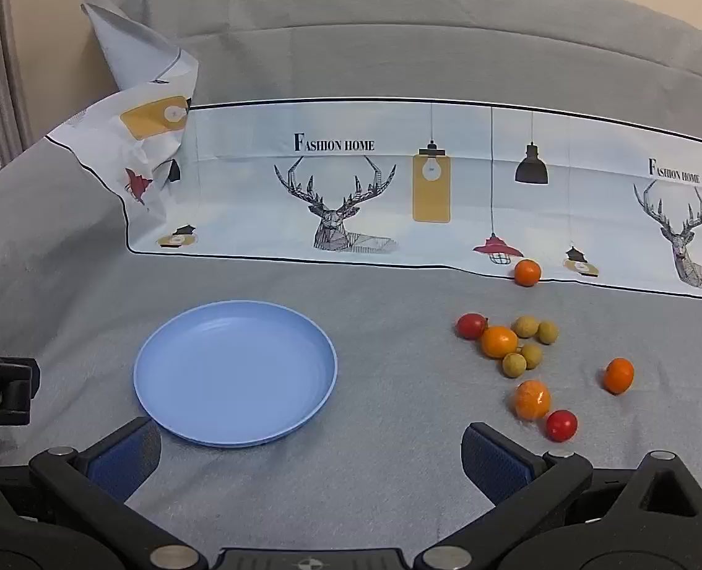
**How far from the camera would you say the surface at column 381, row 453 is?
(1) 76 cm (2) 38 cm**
2

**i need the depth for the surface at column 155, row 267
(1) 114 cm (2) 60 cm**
2

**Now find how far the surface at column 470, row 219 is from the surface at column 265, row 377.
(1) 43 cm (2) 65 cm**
1

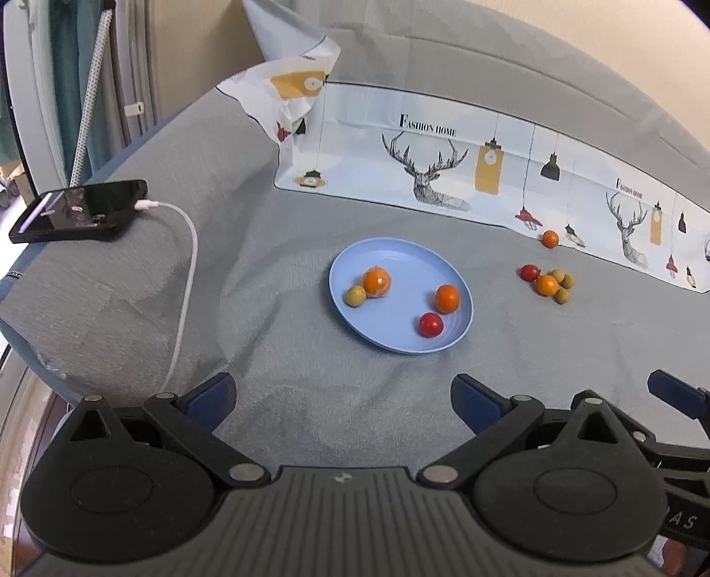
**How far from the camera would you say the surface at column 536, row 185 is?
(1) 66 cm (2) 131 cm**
1

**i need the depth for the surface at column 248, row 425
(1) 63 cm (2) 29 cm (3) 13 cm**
2

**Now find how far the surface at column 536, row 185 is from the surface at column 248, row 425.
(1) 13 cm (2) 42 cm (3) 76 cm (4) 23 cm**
3

